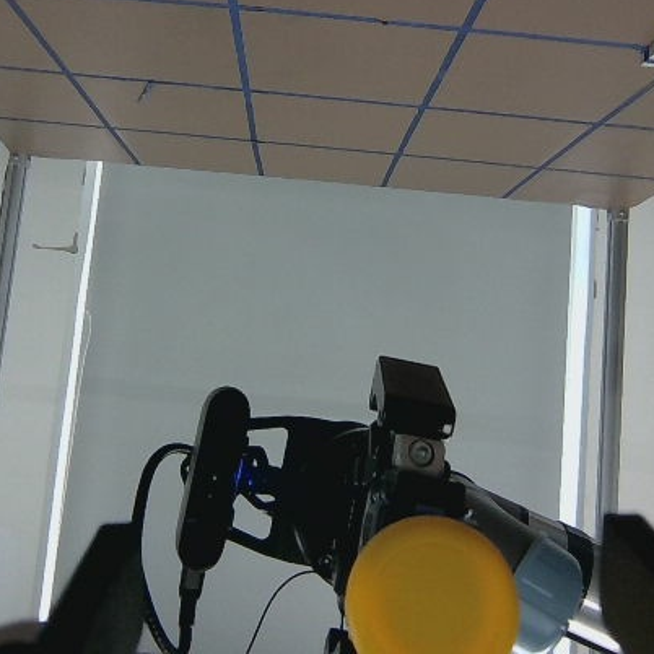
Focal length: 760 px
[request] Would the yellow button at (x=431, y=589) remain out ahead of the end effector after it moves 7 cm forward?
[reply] no
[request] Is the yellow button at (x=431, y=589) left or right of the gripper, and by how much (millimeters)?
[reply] To line the gripper up with the yellow button at (x=431, y=589), it needs to move 19 mm to the right.
